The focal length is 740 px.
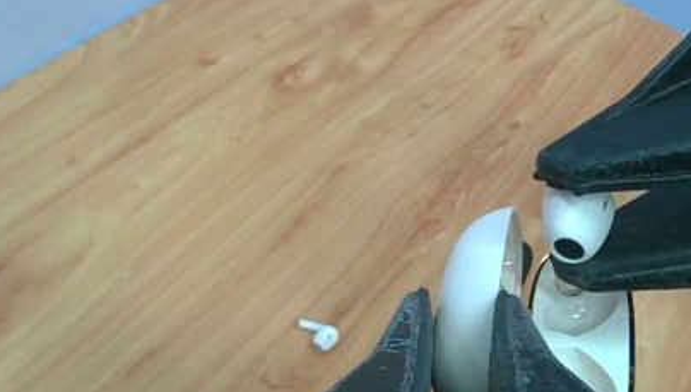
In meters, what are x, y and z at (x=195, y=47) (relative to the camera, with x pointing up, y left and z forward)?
(0.132, 0.130, 0.697)

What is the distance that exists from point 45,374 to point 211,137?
22.3 centimetres

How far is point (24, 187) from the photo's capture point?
0.588 meters

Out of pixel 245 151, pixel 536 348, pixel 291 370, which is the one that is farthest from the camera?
pixel 245 151

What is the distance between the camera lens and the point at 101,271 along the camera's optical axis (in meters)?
0.548

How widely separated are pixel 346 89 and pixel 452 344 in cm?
56.0

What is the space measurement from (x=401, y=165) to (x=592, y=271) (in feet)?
1.609

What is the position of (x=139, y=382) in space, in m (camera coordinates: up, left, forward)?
(-0.120, 0.130, 0.499)

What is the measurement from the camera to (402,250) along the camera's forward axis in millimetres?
577

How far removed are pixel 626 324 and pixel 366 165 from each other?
480 millimetres

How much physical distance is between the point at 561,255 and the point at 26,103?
1.901 feet

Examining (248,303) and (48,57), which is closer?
(248,303)

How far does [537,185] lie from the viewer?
2.064 ft

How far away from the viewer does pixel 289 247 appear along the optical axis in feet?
1.874

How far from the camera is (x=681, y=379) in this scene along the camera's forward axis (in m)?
0.521

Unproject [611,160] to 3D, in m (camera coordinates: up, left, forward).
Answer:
(0.007, -0.050, 0.133)

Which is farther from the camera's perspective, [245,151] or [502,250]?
[245,151]

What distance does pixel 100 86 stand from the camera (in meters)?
0.657

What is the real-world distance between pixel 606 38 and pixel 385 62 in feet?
0.820

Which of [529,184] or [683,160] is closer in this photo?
[683,160]

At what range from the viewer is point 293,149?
0.633m

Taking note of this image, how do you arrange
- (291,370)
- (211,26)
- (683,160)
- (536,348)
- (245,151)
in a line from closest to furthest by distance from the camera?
(536,348), (683,160), (291,370), (245,151), (211,26)

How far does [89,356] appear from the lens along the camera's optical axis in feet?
1.667
